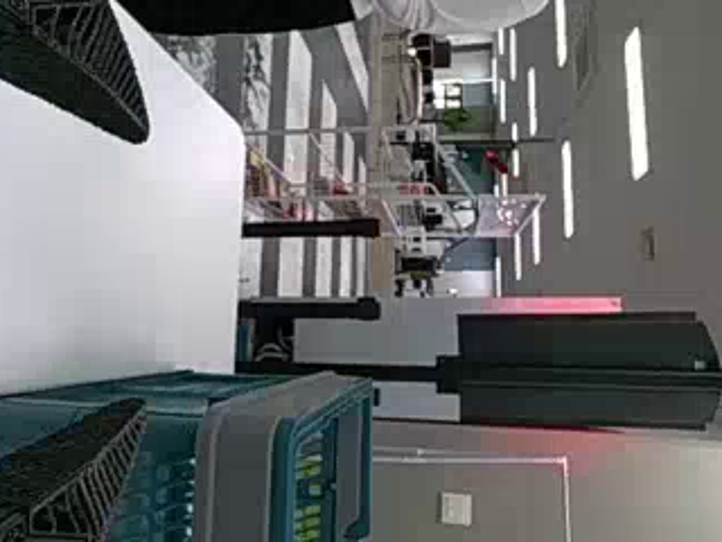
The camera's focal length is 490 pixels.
Give a pixel on the crate, and its distance along the optical axis in metres.
(240, 464), 0.28m
Estimate the distance from the camera to the spot at (486, 111).
5.91m
